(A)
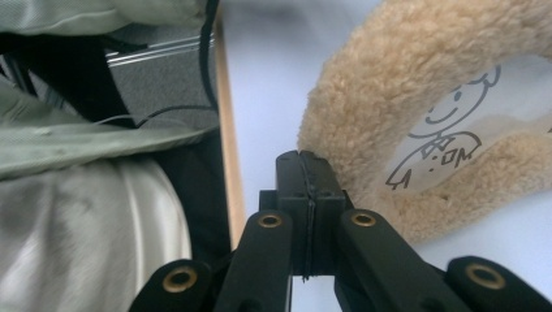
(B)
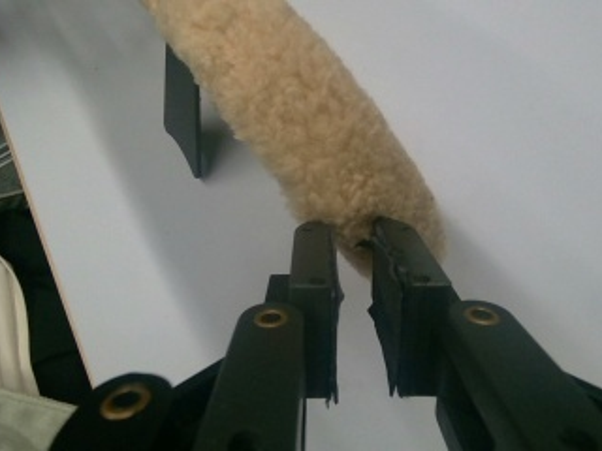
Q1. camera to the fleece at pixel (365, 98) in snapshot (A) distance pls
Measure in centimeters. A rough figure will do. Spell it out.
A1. nine centimetres

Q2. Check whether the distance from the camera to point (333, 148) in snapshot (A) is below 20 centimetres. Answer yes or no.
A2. yes

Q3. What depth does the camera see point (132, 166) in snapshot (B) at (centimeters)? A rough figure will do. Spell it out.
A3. twenty-five centimetres

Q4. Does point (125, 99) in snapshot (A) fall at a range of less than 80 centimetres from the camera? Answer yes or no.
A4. no

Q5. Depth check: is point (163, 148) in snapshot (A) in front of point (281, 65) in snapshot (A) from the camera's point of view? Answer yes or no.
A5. no

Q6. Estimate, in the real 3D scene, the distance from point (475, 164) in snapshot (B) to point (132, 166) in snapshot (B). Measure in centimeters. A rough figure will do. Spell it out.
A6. nineteen centimetres

